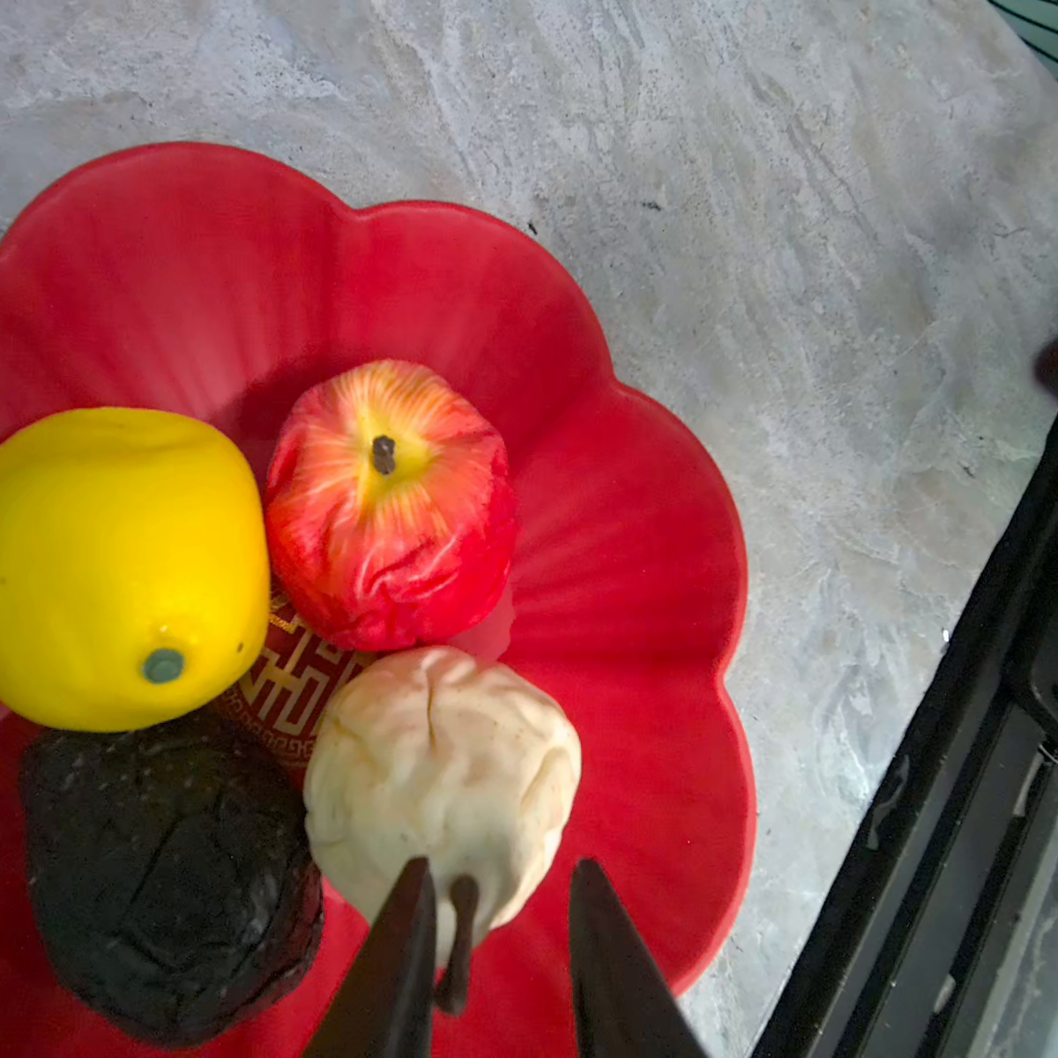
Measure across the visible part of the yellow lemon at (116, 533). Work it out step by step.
Actual size ≈ 6.5 cm
Opposite edges: (109, 408), (129, 728)
Size in pixels = sqrt((129 - 109)^2 + (728 - 408)^2) = 321 px
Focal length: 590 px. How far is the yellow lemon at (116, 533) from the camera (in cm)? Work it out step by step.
Distance from the camera = focal length * actual size / size in pixels = 590 * 6.5 / 321 = 11.9 cm
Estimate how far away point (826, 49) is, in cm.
31.3
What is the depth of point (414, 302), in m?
0.184
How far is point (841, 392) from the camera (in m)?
0.269
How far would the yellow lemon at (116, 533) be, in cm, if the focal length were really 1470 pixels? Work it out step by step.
Distance from the camera = focal length * actual size / size in pixels = 1470 * 6.5 / 321 = 29.8 cm
